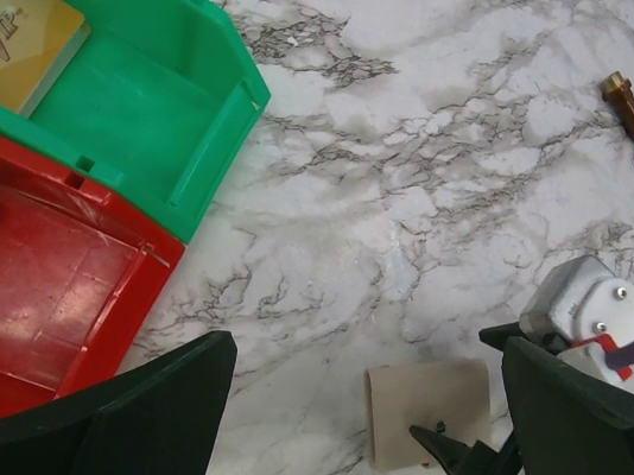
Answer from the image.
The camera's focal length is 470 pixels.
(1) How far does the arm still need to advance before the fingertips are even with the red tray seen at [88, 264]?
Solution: Roughly 4.6 in
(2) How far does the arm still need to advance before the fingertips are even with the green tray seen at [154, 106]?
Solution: Roughly 8.4 in
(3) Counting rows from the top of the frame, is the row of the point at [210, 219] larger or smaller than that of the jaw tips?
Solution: Smaller
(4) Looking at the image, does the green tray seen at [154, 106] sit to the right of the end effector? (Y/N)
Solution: N
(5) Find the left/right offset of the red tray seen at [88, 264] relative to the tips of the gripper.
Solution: Left 7.0 in
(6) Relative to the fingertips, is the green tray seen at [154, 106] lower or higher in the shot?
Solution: Higher
